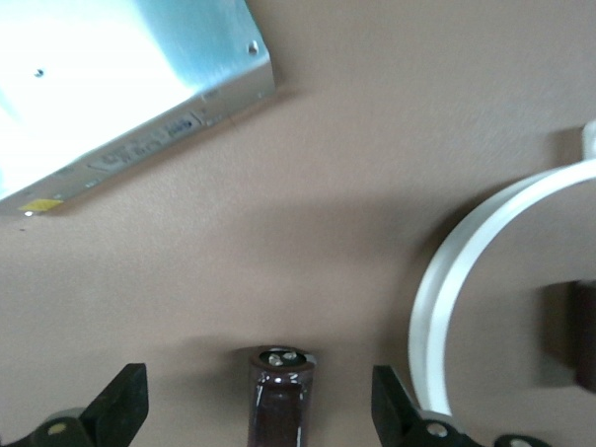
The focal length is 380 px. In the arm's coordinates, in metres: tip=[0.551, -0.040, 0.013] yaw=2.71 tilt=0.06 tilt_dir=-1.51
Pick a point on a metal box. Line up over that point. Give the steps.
Metal box: pixel (93, 90)
Spot straight below the gripper: (259, 385)
Error right in the image ≈ -0.057 m
Error up in the image ≈ 0.120 m
Image right, in the arm's axes = (cos(yaw), sin(yaw)) = (cos(2.71), sin(2.71)) = (-0.908, 0.418)
Image up, in the arm's axes = (-sin(yaw), cos(yaw)) = (-0.418, -0.908)
Move = error right * image right + error up * image up = -0.057 * (-0.908, 0.418) + 0.120 * (-0.418, -0.908) = (0.002, -0.133) m
Goal = tip + move = (0.551, -0.040) + (0.002, -0.133) = (0.553, -0.173) m
Distance to move = sqrt(0.002^2 + (-0.133)^2) = 0.133 m
Already lined up (within 0.02 m)? 0.133 >= 0.02, so no
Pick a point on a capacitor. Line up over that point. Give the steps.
Capacitor: pixel (280, 407)
Spot straight below the gripper: (259, 385)
Error right in the image ≈ 0.009 m
Error up in the image ≈ -0.007 m
Image right, in the arm's axes = (cos(yaw), sin(yaw)) = (cos(2.71), sin(2.71)) = (-0.908, 0.418)
Image up, in the arm's axes = (-sin(yaw), cos(yaw)) = (-0.418, -0.908)
Move = error right * image right + error up * image up = 0.009 * (-0.908, 0.418) + (-0.007) * (-0.418, -0.908) = (-0.005, 0.010) m
Goal = tip + move = (0.551, -0.040) + (-0.005, 0.010) = (0.546, -0.030) m
Distance to move = sqrt((-0.005)^2 + 0.010^2) = 0.011 m
Already lined up (within 0.02 m)? 0.011 < 0.02, so yes
